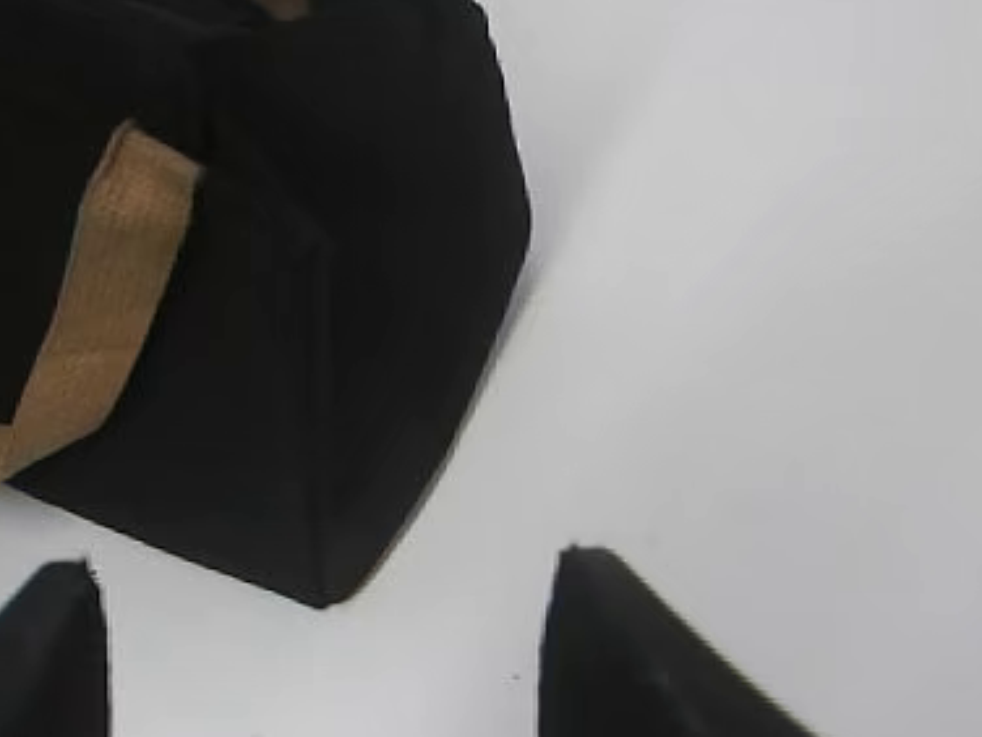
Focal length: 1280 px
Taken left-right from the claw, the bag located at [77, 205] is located 5.6 centimetres left.
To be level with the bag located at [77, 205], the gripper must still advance 20.0 centimetres.
